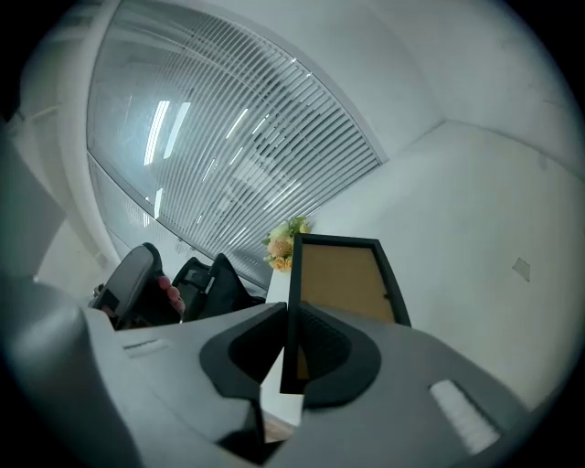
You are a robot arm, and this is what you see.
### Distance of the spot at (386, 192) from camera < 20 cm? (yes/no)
No.

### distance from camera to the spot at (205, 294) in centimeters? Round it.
56 cm.

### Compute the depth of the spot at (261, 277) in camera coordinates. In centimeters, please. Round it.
106 cm.

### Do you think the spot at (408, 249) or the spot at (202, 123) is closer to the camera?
The spot at (408, 249).

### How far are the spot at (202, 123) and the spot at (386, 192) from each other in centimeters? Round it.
69 cm.

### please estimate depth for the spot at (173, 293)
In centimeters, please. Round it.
13 cm.

